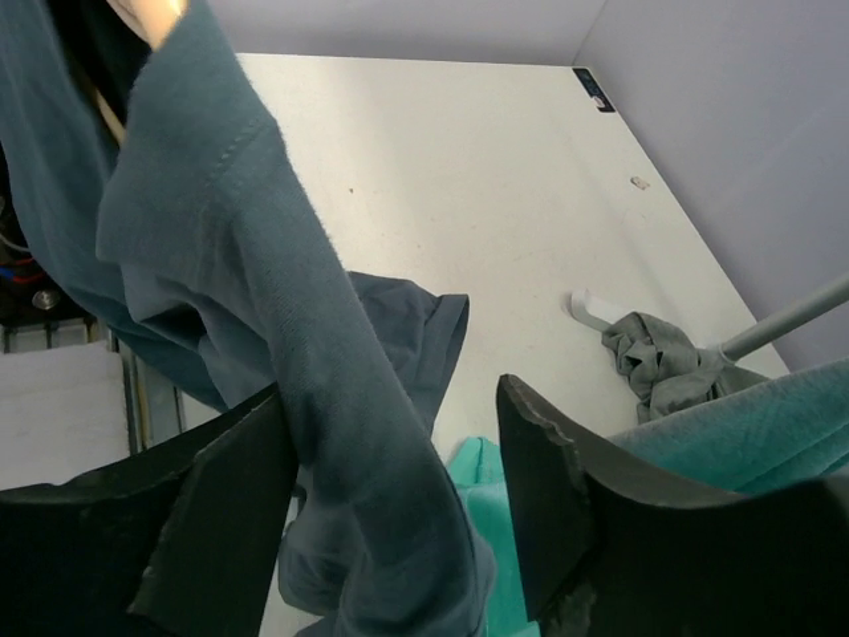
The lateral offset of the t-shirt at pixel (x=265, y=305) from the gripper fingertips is 29 mm to the left.
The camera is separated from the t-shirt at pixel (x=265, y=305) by 114 mm.
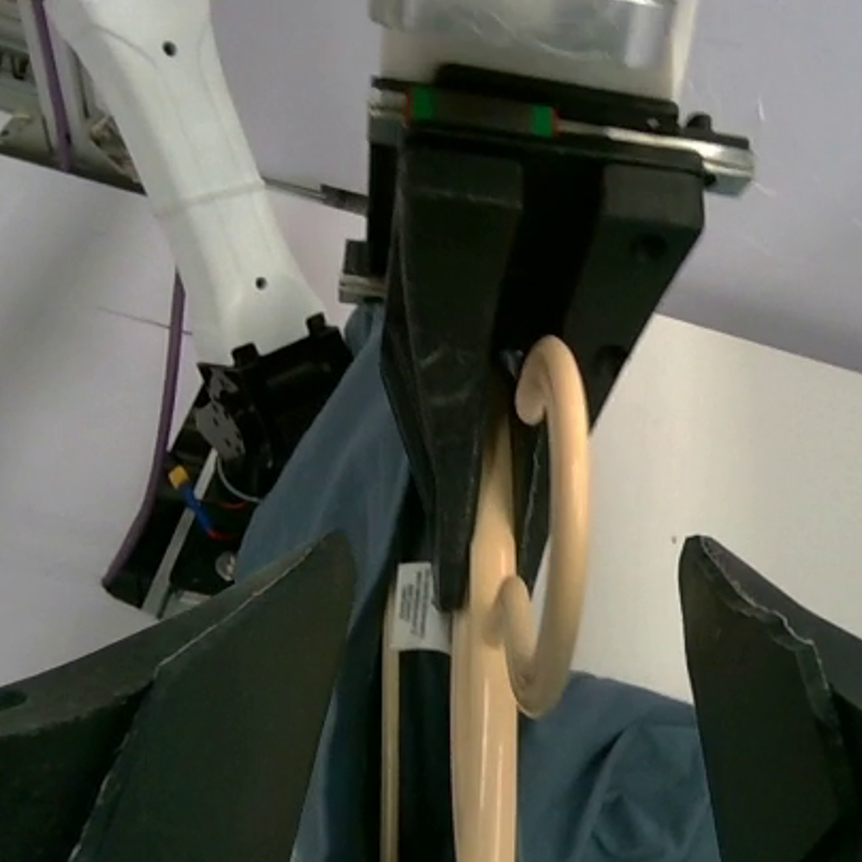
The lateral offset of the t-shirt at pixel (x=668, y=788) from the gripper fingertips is 78 mm to the right.
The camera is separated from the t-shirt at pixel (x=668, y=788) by 511 mm.
